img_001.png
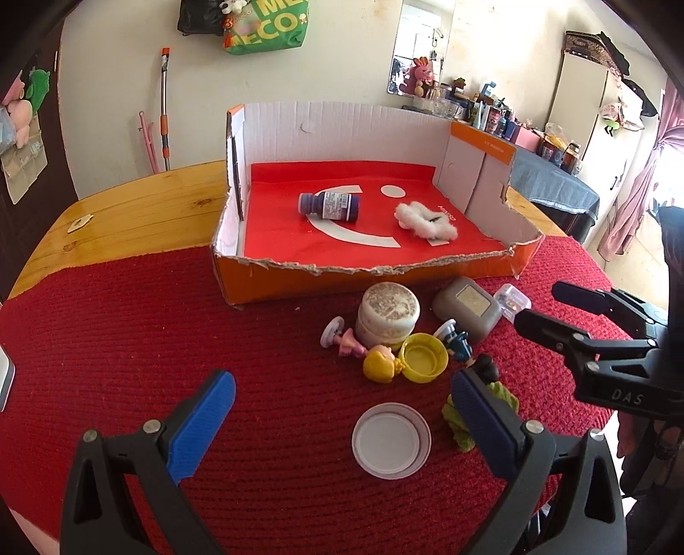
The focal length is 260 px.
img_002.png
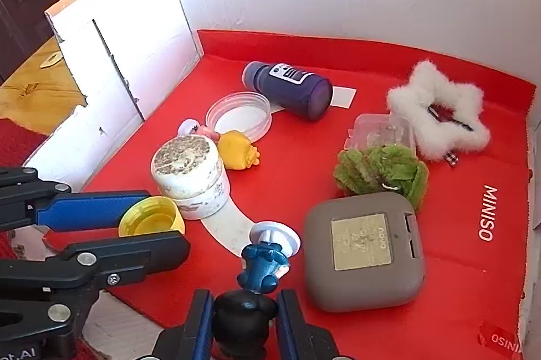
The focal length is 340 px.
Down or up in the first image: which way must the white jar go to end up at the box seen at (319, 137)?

Up.

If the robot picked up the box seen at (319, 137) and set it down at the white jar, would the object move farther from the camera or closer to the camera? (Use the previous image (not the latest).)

Closer.

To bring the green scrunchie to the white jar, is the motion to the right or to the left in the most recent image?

Left.

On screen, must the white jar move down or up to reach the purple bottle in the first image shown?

Up.

